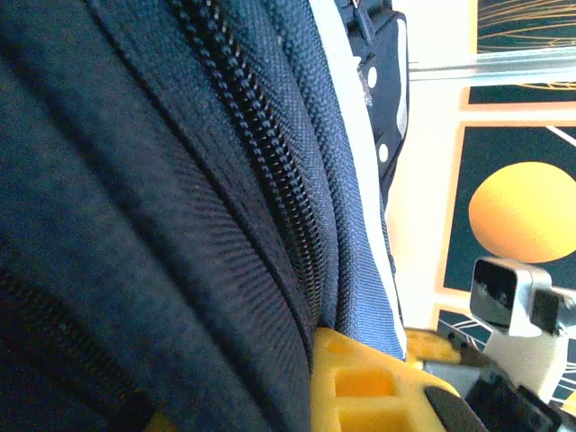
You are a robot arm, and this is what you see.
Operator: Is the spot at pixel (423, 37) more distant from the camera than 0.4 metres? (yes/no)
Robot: Yes.
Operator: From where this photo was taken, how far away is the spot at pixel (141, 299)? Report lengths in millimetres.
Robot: Maybe 44 millimetres.
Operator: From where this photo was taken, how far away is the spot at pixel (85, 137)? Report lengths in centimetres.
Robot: It's roughly 4.2 centimetres from the lens.
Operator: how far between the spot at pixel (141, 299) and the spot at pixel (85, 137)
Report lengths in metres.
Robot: Just about 0.021 metres.
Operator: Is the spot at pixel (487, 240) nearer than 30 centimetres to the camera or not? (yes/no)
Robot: No.
